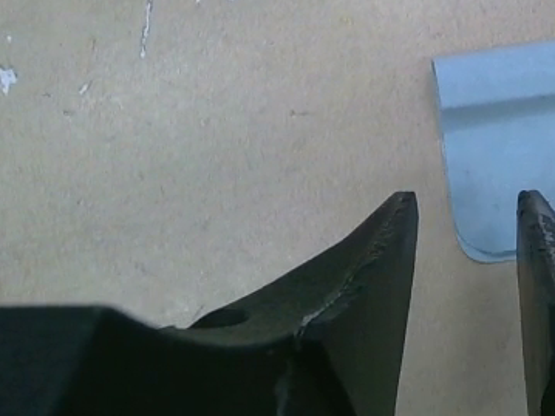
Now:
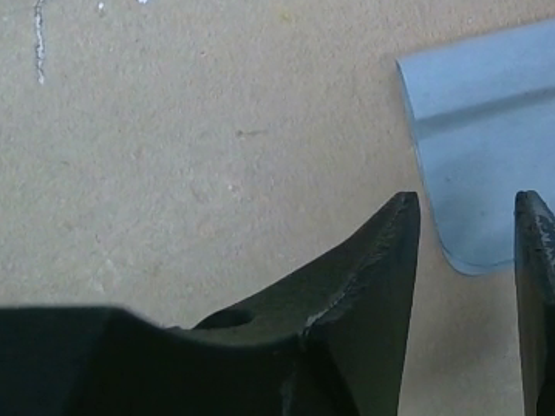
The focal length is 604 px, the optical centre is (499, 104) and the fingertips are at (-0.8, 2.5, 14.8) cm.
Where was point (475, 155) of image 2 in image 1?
[494, 151]
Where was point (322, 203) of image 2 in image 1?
[354, 180]
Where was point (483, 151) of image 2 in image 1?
[501, 148]
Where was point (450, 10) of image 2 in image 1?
[483, 25]
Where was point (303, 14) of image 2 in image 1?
[358, 19]
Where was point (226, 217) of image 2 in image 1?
[271, 184]
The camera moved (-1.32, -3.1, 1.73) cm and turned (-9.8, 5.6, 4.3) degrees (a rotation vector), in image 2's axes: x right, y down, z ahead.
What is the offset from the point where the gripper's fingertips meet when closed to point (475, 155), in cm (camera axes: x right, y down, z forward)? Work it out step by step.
Match in image 1: (494, 151)
Lens distortion: small
Without the rotation = (494, 151) rotated by (9.8, -5.6, -4.3) degrees = (434, 50)
Shift in y = 50 - 155 = -105 px
Pixels from centre = 50 - 104 = -54 px
Depth = (focal length · move down - pixels from centre · move ahead) / shift = (604 · (-3.1) - (-54) · 1.73) / (-105) = (-1872.4 - (-93.42)) / (-105) = -1778.98 / (-105) = 16.9 cm
Right of the camera = (x - centre x) · depth / focal length = (475 - 499) · 16.9 / 604 = -0.7 cm
Down from the camera = (y - centre y) · depth / focal length = (155 - 104) · 16.9 / 604 = 1.4 cm
From the fingertips = (right, down, depth) - fingertips = (-0.7, 1.4, 16.9) - (-0.8, 2.5, 14.8) = (0.1, -1.1, 2.1) cm
If I closed now, would that point be between the fingertips? no
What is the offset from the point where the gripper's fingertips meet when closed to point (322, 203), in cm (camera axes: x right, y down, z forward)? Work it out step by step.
Match in image 1: (354, 180)
Lens distortion: small
Without the rotation = (354, 180) rotated by (9.8, -5.6, -4.3) degrees = (294, 90)
Shift in y = 90 - 203 = -113 px
Pixels from centre = 90 - 104 = -14 px
Depth = (focal length · move down - pixels from centre · move ahead) / shift = (604 · (-3.1) - (-14) · 1.73) / (-113) = (-1872.4 - (-24.22)) / (-113) = -1848.18 / (-113) = 16.4 cm
Right of the camera = (x - centre x) · depth / focal length = (322 - 499) · 16.4 / 604 = -4.8 cm
Down from the camera = (y - centre y) · depth / focal length = (203 - 104) · 16.4 / 604 = 2.7 cm
From the fingertips = (right, down, depth) - fingertips = (-4.8, 2.7, 16.4) - (-0.8, 2.5, 14.8) = (-4.0, 0.2, 1.6) cm
If I closed now, would that point be between the fingertips? maybe
